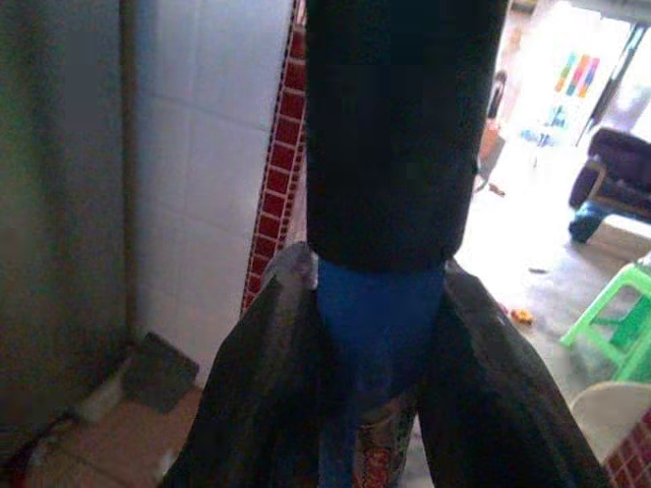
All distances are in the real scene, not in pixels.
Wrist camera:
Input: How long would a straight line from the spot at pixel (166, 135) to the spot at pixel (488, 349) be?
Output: about 35.7 in
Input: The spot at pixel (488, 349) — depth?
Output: about 2.4 in
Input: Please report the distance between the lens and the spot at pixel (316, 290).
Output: about 2.8 in
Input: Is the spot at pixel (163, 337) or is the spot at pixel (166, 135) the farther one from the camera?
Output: the spot at pixel (163, 337)
